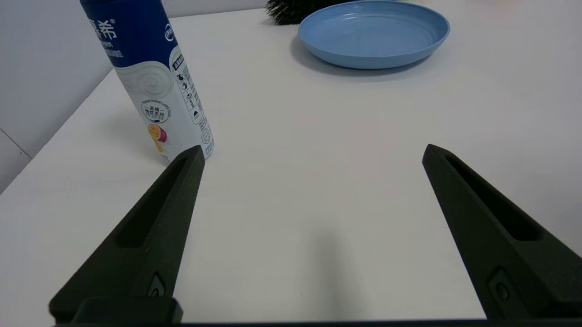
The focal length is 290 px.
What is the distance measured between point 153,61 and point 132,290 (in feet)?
0.587

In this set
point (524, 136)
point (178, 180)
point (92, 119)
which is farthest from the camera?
point (92, 119)

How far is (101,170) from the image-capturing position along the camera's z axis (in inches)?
10.95

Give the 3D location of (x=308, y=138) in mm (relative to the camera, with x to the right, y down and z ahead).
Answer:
(13, -28, 282)

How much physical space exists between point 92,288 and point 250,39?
47.2 centimetres

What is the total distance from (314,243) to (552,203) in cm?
17.0

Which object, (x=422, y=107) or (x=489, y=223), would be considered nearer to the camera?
(x=489, y=223)

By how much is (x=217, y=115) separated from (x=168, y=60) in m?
0.121

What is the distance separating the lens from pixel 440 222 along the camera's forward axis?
0.666 feet

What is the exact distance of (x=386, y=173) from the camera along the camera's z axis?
0.790 ft

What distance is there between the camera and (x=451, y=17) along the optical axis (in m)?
0.465

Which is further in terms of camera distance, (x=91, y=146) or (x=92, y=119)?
(x=92, y=119)

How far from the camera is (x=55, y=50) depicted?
347 millimetres

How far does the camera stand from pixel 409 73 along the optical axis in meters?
0.352

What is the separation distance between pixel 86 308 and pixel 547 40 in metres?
0.525

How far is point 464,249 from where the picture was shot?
0.092 meters

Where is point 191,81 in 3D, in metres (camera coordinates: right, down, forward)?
(-0.083, -0.069, 0.234)

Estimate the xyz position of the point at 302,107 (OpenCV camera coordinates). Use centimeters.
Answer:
(0.8, -6.6, 32.1)

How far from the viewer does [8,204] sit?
25.6cm

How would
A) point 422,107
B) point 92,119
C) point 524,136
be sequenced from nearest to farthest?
point 524,136 < point 422,107 < point 92,119

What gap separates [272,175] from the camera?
25.2 cm

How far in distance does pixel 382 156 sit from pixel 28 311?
10.75 inches

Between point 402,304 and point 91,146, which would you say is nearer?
point 402,304
